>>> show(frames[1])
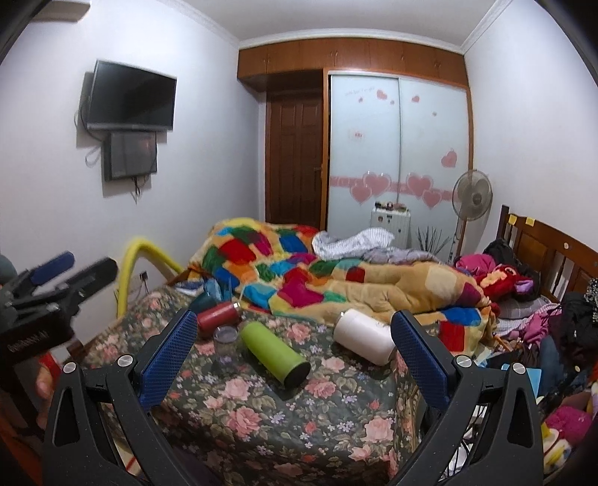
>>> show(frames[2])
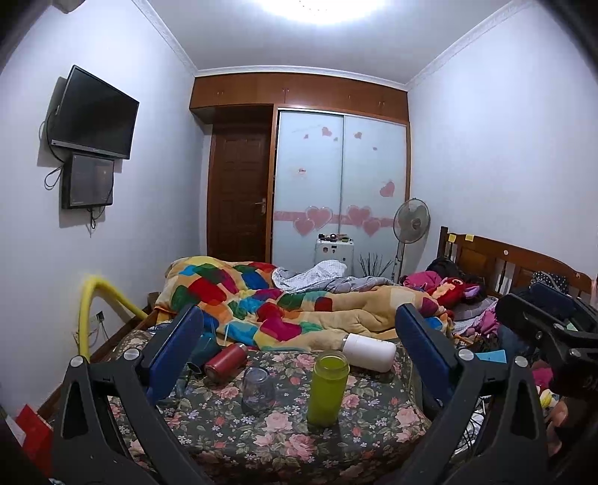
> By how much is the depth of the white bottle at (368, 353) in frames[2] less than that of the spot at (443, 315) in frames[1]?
150 mm
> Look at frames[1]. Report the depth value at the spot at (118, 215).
1149 mm
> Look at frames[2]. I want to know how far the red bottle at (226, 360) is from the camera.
477 mm
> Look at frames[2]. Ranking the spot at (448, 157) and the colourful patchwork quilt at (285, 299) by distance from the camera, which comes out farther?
the spot at (448, 157)
